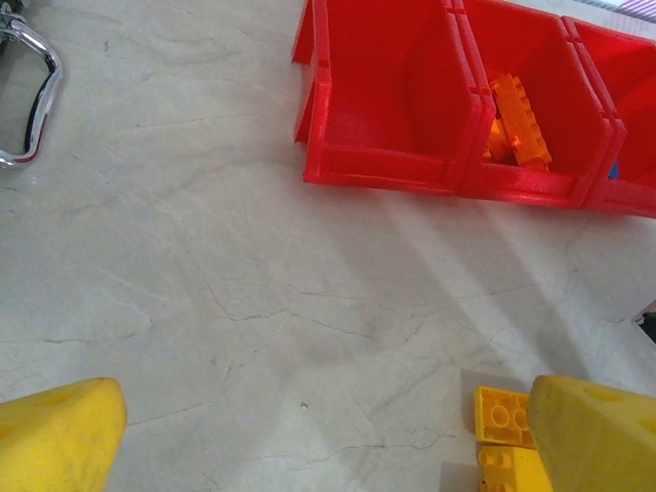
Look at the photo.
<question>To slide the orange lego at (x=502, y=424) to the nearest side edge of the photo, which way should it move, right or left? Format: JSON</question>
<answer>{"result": "right"}</answer>
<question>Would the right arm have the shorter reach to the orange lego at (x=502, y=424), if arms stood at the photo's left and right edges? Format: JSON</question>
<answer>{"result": "yes"}</answer>
